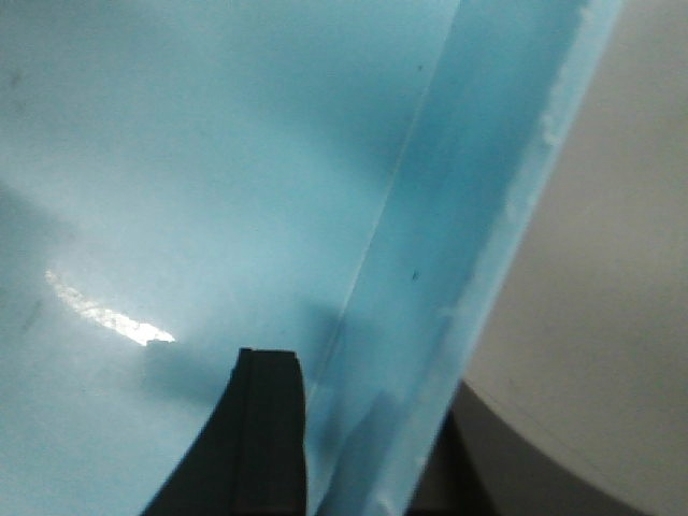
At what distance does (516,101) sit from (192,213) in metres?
0.092

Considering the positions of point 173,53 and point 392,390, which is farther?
point 173,53

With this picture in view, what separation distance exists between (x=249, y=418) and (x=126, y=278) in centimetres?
7.8

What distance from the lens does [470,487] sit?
0.223 ft

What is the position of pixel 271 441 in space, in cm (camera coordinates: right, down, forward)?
(-1.0, 2.9, 7.8)

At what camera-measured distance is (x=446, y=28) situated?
0.153 metres

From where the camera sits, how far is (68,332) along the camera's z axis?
146mm

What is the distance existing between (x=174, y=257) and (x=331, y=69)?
0.068 m

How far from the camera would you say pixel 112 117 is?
0.142 meters

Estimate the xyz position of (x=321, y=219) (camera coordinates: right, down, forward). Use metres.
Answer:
(-0.006, -0.006, 0.153)

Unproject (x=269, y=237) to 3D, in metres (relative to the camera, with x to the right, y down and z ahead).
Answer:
(-0.021, -0.001, 0.148)

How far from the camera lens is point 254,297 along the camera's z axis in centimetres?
15.0

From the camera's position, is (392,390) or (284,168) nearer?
(392,390)

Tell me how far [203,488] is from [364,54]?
0.119m

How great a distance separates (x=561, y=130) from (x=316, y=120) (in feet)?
0.303

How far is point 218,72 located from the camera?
0.470ft

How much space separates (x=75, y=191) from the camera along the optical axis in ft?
0.473

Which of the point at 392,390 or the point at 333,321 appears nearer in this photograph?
the point at 392,390

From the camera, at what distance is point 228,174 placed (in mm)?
148

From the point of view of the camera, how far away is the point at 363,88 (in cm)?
15.2

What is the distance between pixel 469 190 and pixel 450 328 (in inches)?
1.37
